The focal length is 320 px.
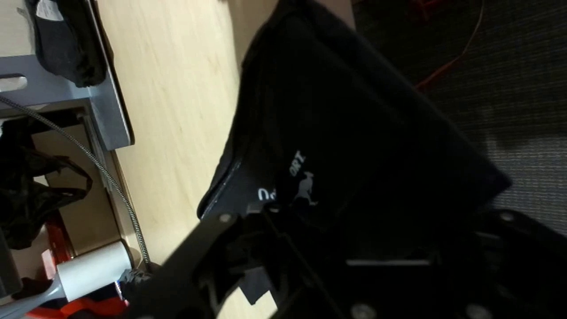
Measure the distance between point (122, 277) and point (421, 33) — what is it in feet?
2.894

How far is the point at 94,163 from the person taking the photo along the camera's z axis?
55.0cm

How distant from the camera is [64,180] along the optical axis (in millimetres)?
512

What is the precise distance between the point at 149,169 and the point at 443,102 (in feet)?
2.498

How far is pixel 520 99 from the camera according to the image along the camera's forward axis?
72.8cm

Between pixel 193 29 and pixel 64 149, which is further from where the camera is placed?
pixel 64 149

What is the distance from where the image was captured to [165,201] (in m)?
0.391

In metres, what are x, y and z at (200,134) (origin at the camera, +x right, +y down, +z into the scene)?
(-0.067, -0.020, 0.256)

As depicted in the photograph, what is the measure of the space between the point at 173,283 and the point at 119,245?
1.955 feet

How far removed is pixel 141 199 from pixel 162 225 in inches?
3.27

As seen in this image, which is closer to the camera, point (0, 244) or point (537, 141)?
point (0, 244)

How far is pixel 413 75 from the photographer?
35.63 inches

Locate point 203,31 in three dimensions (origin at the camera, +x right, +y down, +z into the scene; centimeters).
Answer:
(-5.2, -8.3, 20.9)

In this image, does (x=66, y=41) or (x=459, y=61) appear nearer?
(x=66, y=41)

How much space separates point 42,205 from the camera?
0.497 m

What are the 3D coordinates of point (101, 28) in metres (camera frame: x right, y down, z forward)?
(-0.230, -0.165, 0.406)

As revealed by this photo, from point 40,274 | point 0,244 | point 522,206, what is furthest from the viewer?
point 522,206

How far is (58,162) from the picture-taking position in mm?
496

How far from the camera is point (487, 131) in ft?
2.623

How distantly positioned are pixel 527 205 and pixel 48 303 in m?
1.042

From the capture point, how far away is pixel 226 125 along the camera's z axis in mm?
219

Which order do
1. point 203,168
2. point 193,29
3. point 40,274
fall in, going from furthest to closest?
1. point 40,274
2. point 203,168
3. point 193,29

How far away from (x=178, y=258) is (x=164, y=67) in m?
0.224
